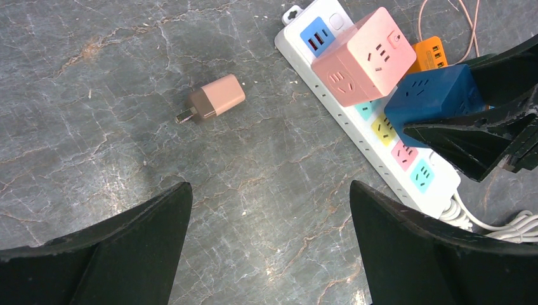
The vertical direction in the picture that takes the orange USB charger at (428, 49) to the small tan charger at (210, 101) is down.
Horizontal move in the image needed to bring the orange USB charger at (428, 49) to the small tan charger at (210, 101): left.
The side of the image the small tan charger at (210, 101) must move toward to reach the white power strip at (419, 175) is the right.
On the horizontal axis of the image, the gripper is positioned relative to the pink cube at (361, 67) on the left.
Pushing the white power strip at (419, 175) to the pink cube at (361, 67) moves it, in depth from the camera, closer
Along the camera's depth axis, the small tan charger at (210, 101) relative to the white power strip at (419, 175) is closer.
Toward the pink cube at (361, 67), the white power strip at (419, 175) must move in the image in this vertical direction: up.
